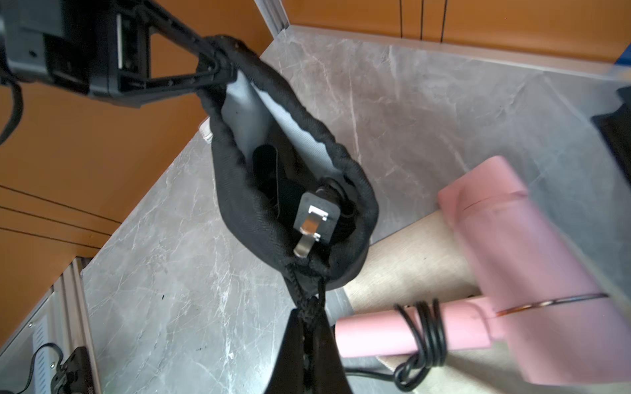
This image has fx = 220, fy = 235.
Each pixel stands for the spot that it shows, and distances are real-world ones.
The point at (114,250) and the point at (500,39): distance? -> around 77.0 cm
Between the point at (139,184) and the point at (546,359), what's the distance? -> around 69.0 cm
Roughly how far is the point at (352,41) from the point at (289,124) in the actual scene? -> around 39.2 cm
